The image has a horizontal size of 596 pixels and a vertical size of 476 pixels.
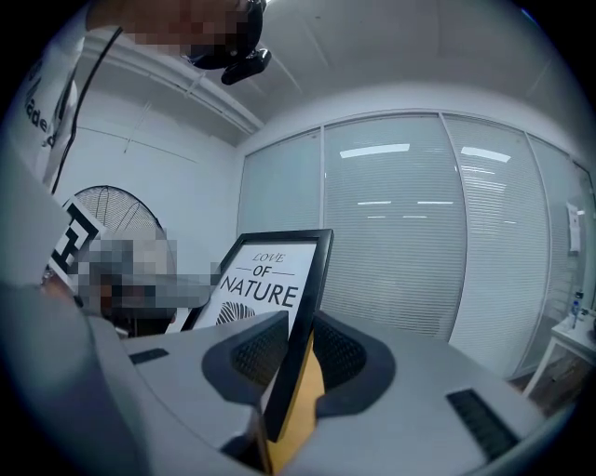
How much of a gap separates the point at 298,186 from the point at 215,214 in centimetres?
107.1

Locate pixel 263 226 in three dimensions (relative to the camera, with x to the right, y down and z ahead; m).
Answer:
(-0.388, -0.147, 1.464)

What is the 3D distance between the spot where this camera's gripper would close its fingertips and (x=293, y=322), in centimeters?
1.8

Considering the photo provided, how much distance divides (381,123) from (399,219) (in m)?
0.890

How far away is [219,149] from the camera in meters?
1.570

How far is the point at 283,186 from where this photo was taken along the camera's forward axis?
1365 millimetres

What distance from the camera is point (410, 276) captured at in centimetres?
81.8

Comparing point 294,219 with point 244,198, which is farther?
point 244,198

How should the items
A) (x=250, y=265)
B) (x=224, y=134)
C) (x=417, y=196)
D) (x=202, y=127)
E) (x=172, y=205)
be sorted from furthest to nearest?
1. (x=224, y=134)
2. (x=202, y=127)
3. (x=172, y=205)
4. (x=417, y=196)
5. (x=250, y=265)

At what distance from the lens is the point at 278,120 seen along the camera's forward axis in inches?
57.71

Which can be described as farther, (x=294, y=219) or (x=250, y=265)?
(x=294, y=219)

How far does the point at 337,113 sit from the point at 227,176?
1.530 meters

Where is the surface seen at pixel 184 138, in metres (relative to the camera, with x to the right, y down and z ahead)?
(-1.360, -1.204, 1.172)

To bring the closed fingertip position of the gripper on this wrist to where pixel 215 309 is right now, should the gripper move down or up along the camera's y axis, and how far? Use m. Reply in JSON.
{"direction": "down", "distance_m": 0.025}

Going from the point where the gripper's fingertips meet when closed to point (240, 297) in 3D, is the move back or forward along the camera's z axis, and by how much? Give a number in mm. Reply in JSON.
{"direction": "forward", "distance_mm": 30}

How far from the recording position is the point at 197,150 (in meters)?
1.330

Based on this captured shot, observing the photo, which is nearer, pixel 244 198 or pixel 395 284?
pixel 395 284

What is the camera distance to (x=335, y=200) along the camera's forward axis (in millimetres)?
1113

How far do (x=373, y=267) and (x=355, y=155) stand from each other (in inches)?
36.29

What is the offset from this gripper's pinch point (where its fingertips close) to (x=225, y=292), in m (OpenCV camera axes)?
(-0.079, 0.008, 0.041)

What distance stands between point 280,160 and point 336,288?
1.400 meters

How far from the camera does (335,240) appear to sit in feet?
3.607

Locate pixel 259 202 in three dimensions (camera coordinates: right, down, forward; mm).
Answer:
(-450, -426, 1510)

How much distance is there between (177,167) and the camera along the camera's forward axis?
115.7 cm

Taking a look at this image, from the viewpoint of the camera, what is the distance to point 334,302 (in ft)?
3.524

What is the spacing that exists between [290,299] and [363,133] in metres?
1.449

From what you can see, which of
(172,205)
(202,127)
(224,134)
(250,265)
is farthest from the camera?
(224,134)
